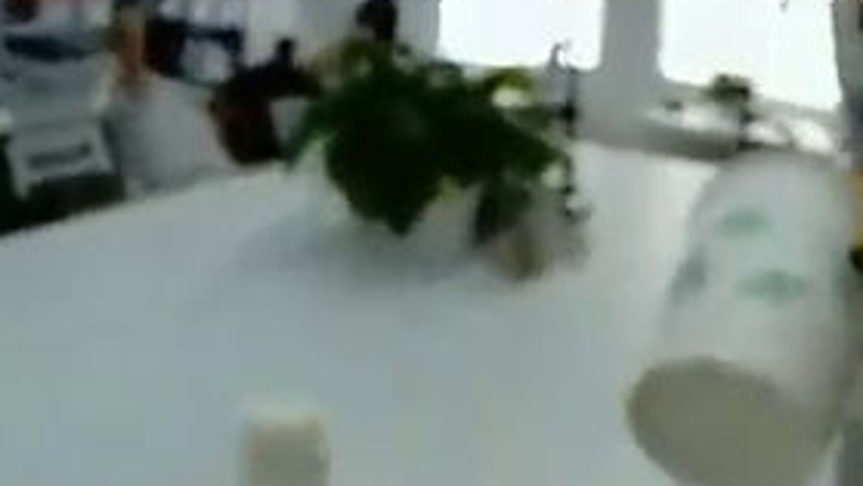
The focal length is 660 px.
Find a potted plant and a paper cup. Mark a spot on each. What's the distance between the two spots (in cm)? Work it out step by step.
Potted plant: pixel (416, 134), depth ≈ 79.1 cm
Paper cup: pixel (737, 397), depth ≈ 13.4 cm
Gap in the image plane ≈ 20.3 cm
Depth gap = 79.1 − 13.4 = 65.7 cm
Total distance = √(gap in the image plane² + depth gap²) = √(20.3² + 65.7²) = 68.8 cm
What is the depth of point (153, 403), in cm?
54.7
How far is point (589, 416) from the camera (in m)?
0.560
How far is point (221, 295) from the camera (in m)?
0.790
